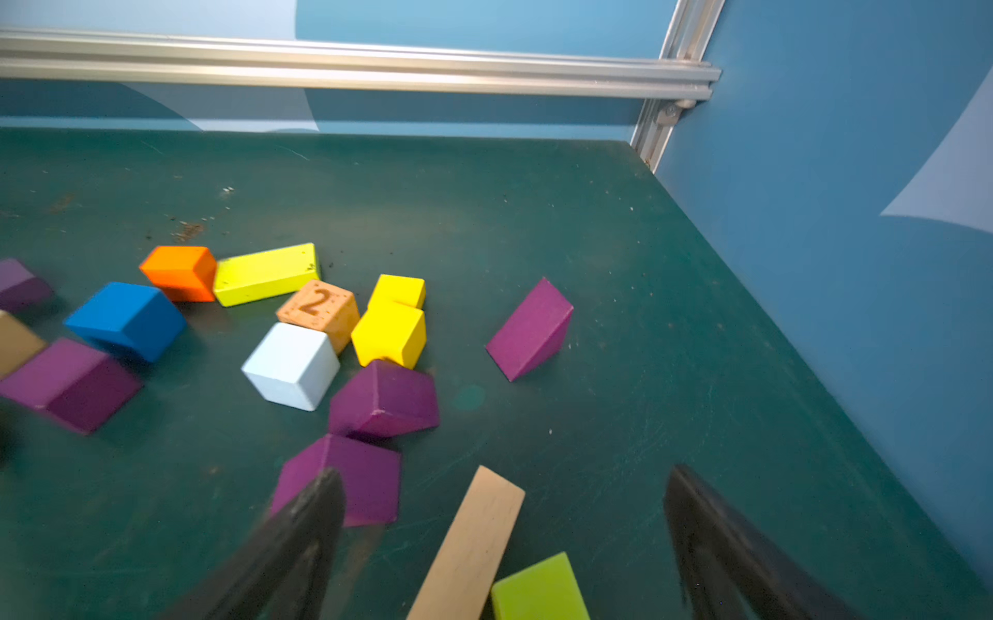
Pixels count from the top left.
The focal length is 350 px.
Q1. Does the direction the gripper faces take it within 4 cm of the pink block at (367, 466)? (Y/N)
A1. N

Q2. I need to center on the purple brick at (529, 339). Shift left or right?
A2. right

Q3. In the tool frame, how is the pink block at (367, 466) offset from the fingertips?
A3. left by 6.2 cm, down by 5.3 cm, forward by 5.0 cm

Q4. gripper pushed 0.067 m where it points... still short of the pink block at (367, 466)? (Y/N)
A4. N

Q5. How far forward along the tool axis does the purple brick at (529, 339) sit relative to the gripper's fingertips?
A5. approximately 12.0 cm

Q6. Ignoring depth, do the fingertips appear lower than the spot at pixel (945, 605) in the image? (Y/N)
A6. N

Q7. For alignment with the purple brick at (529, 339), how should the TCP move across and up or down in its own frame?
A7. right by 1.9 cm, down by 3.2 cm

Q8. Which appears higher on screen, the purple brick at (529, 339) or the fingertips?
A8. the purple brick at (529, 339)

